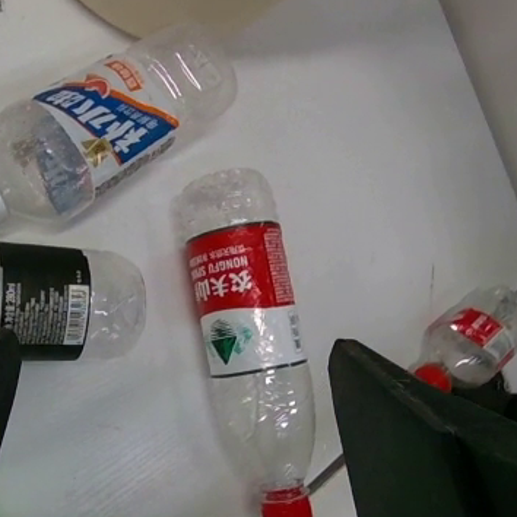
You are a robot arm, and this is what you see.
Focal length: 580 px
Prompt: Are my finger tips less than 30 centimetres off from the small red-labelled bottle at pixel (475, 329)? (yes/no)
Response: no

